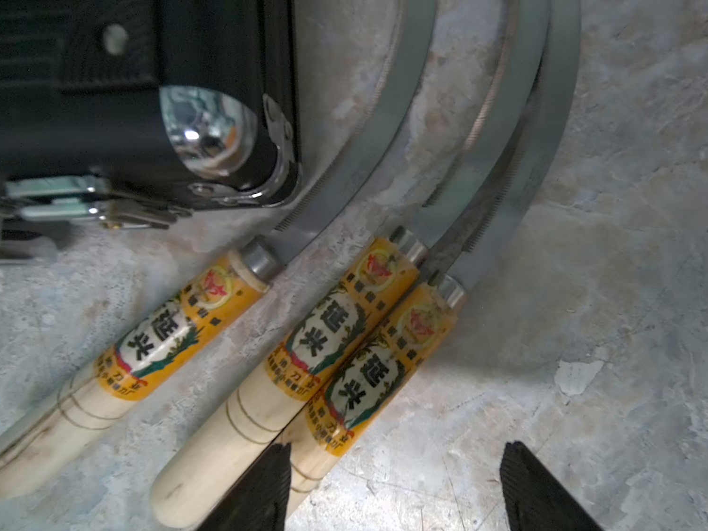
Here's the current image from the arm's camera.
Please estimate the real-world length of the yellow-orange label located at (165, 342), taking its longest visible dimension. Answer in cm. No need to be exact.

6

